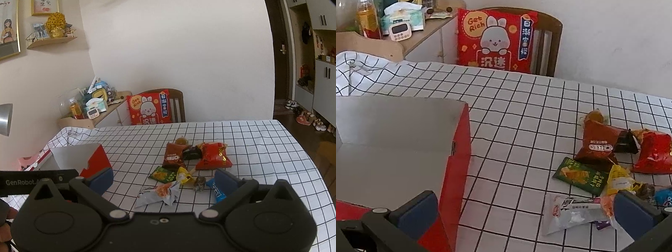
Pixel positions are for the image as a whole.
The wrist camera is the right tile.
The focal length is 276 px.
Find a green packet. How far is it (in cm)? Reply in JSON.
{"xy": [578, 176], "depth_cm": 43.3}
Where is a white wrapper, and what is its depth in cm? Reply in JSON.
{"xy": [571, 211], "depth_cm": 35.2}
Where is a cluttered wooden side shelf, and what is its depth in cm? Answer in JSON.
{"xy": [426, 31], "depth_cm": 89.6}
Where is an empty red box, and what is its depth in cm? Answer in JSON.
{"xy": [382, 154], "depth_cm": 44.8}
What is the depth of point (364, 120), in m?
0.430
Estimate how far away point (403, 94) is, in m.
0.614
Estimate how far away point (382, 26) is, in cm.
82.0
